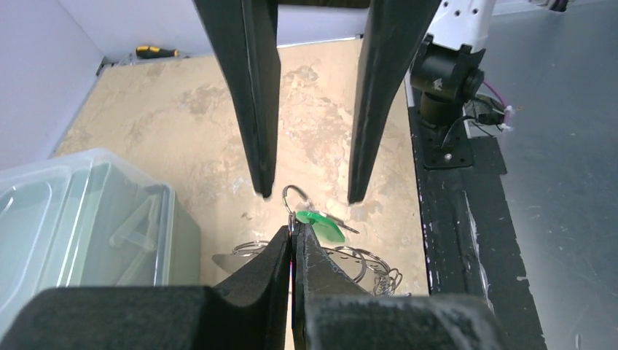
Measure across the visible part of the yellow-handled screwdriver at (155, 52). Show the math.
Real size ≈ 10.8 cm
Endpoints: (135, 52), (178, 52)
Size in pixels = 178 - 135 = 43 px
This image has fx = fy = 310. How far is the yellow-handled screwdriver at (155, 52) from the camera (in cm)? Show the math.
Distance = focal length · real size / size in pixels = 310 · 10.8 / 43 = 77.9 cm
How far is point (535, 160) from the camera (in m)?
0.444
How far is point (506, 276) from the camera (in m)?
0.374
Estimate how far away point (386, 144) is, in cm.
51.0
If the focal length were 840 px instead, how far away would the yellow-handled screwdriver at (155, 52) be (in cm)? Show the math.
Distance = focal length · real size / size in pixels = 840 · 10.8 / 43 = 211.0 cm
